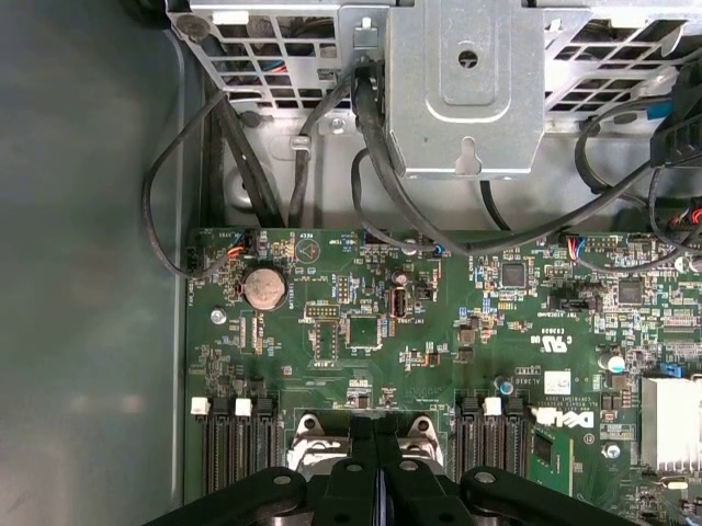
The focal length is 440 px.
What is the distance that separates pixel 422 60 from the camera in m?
0.135

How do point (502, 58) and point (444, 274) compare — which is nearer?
point (502, 58)

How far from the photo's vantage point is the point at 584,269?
0.705 feet

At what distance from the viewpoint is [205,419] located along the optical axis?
0.203 metres

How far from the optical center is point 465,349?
0.702ft

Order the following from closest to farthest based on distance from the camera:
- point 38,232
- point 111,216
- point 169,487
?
point 38,232 → point 111,216 → point 169,487

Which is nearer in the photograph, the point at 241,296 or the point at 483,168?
the point at 483,168

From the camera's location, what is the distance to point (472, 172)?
138mm

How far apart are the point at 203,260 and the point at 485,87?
0.493 ft

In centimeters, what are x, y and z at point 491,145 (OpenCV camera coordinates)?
(4.5, -3.8, 13.5)

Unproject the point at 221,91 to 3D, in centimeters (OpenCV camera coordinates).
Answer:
(-6.0, -8.3, 20.3)

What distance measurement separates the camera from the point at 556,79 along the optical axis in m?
0.186

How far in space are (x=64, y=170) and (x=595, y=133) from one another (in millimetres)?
244

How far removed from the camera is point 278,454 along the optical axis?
0.214 m

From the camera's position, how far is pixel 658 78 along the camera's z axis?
0.597ft

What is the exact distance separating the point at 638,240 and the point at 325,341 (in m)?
0.163

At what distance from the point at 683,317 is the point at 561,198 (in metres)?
0.083

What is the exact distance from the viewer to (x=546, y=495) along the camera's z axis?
0.098m

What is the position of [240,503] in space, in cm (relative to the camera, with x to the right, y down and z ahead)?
(-2.4, 5.2, 9.6)

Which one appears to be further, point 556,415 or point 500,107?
point 556,415

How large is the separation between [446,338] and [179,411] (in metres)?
0.136

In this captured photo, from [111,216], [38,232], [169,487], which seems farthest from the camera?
[169,487]

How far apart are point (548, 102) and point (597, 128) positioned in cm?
4.0
